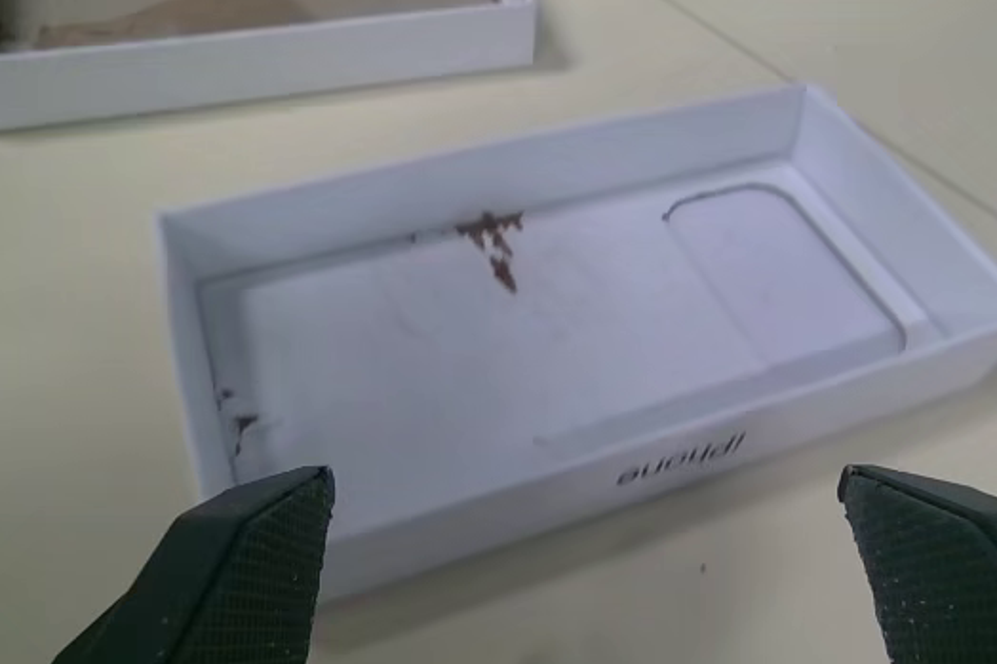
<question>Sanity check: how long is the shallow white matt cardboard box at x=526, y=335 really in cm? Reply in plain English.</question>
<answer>Roughly 22 centimeters.</answer>
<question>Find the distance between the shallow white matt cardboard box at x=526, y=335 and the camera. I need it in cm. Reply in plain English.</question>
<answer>Its depth is about 22 centimeters.</answer>
